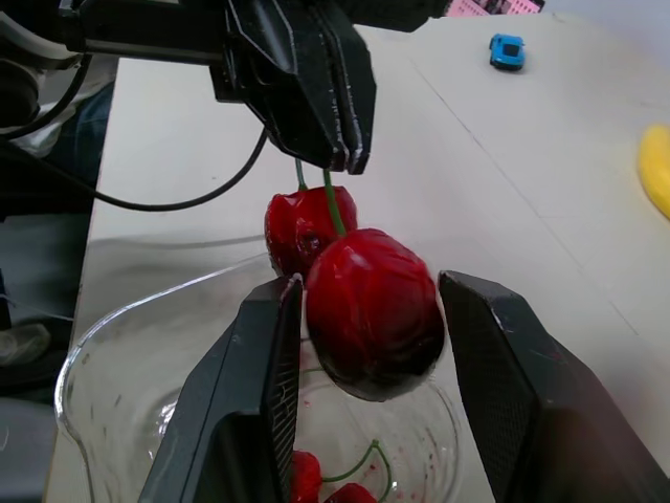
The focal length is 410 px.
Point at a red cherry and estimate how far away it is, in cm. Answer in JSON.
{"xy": [375, 324], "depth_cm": 7.5}
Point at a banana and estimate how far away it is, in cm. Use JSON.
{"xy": [654, 147], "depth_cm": 41.8}
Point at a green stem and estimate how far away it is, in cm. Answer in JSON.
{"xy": [336, 217], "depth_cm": 10.7}
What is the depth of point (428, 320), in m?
0.08
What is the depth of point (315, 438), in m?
0.23
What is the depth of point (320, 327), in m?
0.08
